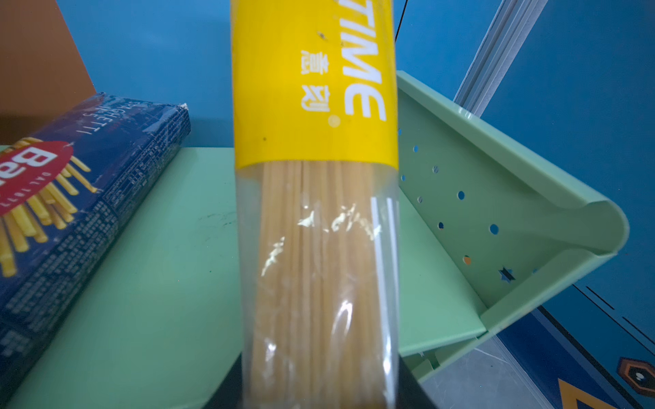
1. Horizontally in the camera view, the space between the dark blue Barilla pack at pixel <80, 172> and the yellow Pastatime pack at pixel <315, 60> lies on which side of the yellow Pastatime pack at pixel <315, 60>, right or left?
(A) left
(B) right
A
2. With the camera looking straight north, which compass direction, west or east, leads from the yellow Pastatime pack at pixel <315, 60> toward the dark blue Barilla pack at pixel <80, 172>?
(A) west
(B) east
A
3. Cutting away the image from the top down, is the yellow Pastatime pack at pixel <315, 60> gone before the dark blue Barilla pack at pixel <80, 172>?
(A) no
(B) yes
B
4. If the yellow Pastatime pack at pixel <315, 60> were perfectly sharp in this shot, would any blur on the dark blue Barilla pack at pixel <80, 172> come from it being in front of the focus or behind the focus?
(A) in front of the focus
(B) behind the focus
B
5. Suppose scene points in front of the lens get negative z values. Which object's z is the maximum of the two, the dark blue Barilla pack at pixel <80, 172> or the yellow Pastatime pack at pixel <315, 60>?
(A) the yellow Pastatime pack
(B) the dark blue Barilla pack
A
